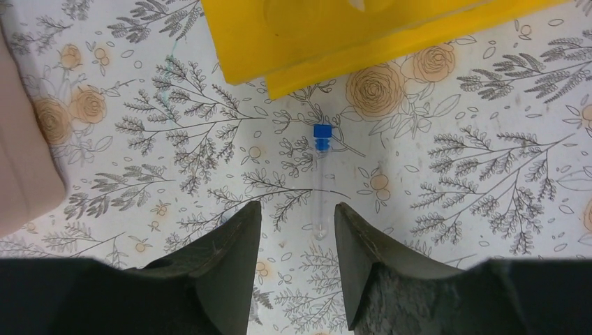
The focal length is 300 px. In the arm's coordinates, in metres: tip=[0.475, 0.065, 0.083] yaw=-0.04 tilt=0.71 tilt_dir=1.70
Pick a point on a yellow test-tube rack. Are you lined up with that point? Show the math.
Yellow test-tube rack: pixel (335, 42)
Spot straight below the gripper: (313, 177)
Offset right in the image ≈ 0.018 m
Offset up in the image ≈ 0.074 m
Image right, in the arm's axes = (cos(yaw), sin(yaw)) = (cos(-0.04), sin(-0.04)) = (0.999, -0.040)
Image up, in the arm's axes = (-sin(yaw), cos(yaw)) = (0.040, 0.999)
Move = offset right × image right + offset up × image up = 0.018 × (0.999, -0.040) + 0.074 × (0.040, 0.999) = (0.021, 0.073) m
Target = tip + move = (0.475, 0.065) + (0.021, 0.073) = (0.496, 0.138) m
Distance to move = √(0.021² + 0.073²) = 0.076 m
Lined up (within 0.02 m)? 0.076 ≥ 0.02, so no
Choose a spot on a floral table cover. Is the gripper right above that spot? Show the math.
Floral table cover: pixel (489, 174)
Spot straight below the gripper: (313, 177)
Offset right in the image ≈ 0.122 m
Offset up in the image ≈ 0.004 m
Image right, in the arm's axes = (cos(yaw), sin(yaw)) = (cos(-0.04), sin(-0.04)) = (0.999, -0.040)
Image up, in the arm's axes = (-sin(yaw), cos(yaw)) = (0.040, 0.999)
Move = offset right × image right + offset up × image up = 0.122 × (0.999, -0.040) + 0.004 × (0.040, 0.999) = (0.122, -0.001) m
Target = tip + move = (0.475, 0.065) + (0.122, -0.001) = (0.597, 0.064) m
Distance to move = √(0.122² + (-0.001)²) = 0.122 m
Lined up (within 0.02 m)? 0.122 ≥ 0.02, so no
